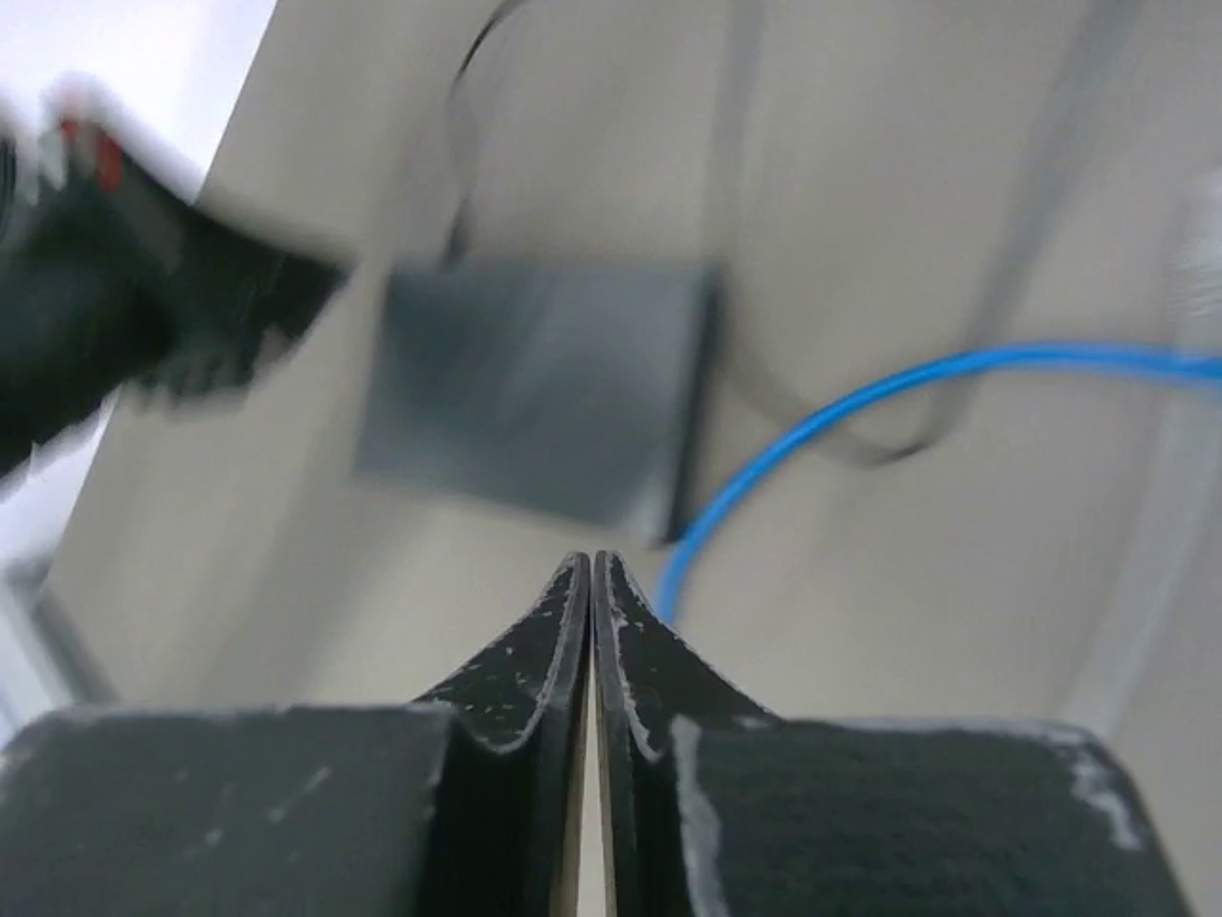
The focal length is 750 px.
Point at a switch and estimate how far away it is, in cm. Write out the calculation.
Pixel: (535, 394)
Endpoints: (509, 505), (560, 264)
Span in the image = √((560 - 509)² + (505 - 264)²) = 246 px
True span ≈ 9.5 cm
Distance from the camera = focal length × true span / span in the image = 750 × 9.5 / 246 = 29.0 cm
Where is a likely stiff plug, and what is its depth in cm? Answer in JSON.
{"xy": [718, 511], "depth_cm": 27.4}
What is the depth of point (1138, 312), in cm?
21.5
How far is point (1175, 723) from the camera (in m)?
0.20
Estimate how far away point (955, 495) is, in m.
0.24
